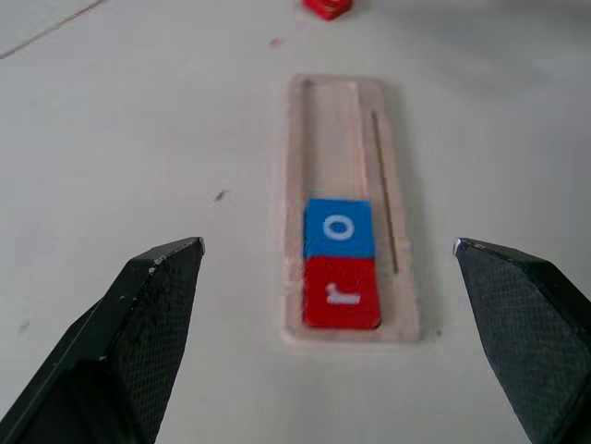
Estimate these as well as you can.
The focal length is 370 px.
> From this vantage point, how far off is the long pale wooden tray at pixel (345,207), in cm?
18.2 cm
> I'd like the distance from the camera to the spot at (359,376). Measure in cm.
14.6 cm
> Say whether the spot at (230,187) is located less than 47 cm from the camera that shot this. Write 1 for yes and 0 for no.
1
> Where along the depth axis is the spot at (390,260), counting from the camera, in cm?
17.3 cm
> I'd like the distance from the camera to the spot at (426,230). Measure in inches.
7.2 in
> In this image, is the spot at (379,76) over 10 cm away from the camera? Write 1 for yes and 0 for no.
1
